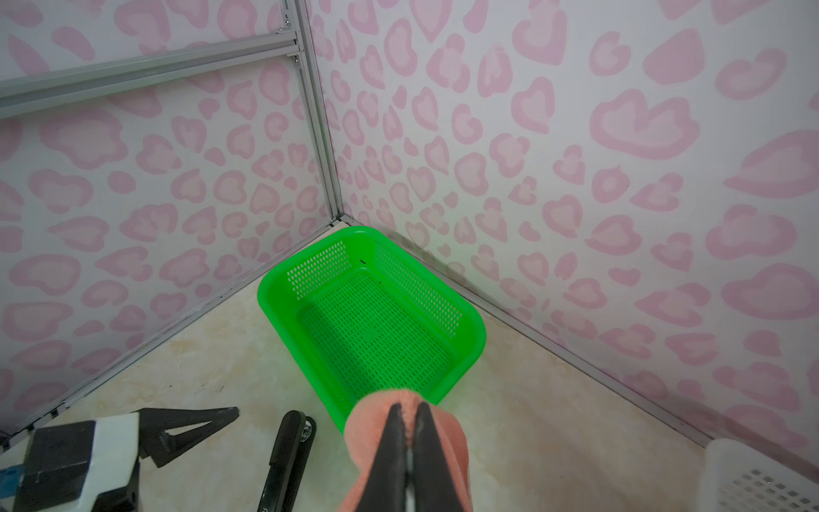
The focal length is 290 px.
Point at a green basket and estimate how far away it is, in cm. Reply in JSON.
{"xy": [376, 327], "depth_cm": 56.1}
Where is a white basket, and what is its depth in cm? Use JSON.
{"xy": [746, 482], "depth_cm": 34.6}
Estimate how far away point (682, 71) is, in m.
0.283
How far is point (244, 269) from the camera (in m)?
0.716
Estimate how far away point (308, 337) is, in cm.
54.9
